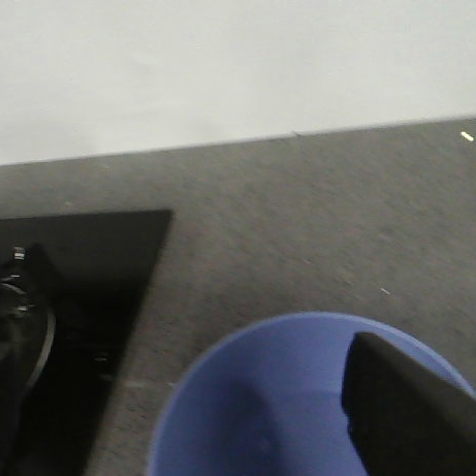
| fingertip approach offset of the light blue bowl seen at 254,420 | 0.137m. |
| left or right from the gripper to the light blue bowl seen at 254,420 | Right. |
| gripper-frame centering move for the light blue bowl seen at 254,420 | Right 0.042m, down 0.131m. |
